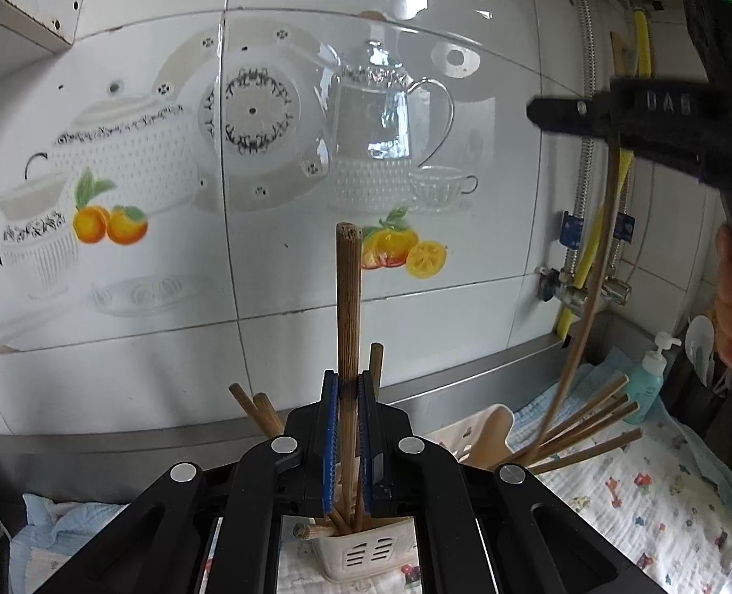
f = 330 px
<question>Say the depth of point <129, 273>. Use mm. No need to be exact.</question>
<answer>203</answer>
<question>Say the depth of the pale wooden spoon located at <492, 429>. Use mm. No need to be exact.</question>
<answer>282</answer>
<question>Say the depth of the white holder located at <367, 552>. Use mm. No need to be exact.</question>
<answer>200</answer>
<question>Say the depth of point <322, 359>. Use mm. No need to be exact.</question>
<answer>307</answer>
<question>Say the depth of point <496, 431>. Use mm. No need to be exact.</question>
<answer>279</answer>
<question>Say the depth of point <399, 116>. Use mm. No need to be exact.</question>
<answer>242</answer>
